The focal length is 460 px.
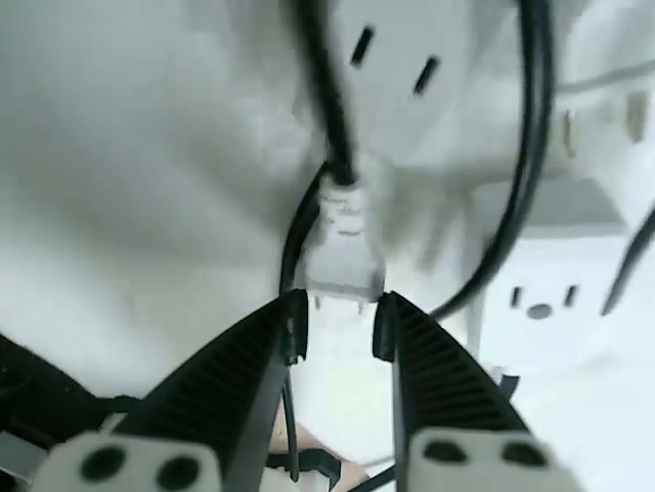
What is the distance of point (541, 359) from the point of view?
0.127 m

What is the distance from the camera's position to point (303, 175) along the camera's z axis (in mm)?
117

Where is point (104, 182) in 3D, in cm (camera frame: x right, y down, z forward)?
(-6.2, -1.7, 12.4)

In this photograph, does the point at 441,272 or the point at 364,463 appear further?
the point at 364,463

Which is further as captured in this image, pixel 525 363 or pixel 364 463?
pixel 364 463

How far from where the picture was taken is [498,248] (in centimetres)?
10.5

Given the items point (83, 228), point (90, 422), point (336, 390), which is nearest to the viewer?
point (83, 228)

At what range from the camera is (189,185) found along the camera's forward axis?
0.122 metres

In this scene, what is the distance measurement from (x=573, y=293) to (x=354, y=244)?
0.053 meters

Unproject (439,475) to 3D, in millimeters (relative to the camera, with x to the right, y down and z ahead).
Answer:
(15, 35, 70)

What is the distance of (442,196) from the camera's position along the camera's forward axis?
4.62 inches

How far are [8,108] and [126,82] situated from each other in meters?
0.033

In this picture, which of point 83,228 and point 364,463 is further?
point 364,463

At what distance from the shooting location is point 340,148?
0.338ft

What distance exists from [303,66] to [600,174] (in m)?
0.072

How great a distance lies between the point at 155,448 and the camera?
74mm

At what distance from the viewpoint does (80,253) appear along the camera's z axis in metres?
0.140

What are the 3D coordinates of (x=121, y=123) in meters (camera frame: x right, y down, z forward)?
(-0.053, -0.030, 0.113)

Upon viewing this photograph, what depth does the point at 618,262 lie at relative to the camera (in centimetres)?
10.3

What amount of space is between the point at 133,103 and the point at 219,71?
2.3cm

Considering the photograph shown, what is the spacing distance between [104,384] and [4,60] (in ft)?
0.402

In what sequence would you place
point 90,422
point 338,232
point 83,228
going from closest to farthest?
1. point 338,232
2. point 83,228
3. point 90,422

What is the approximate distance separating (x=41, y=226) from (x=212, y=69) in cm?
7.4
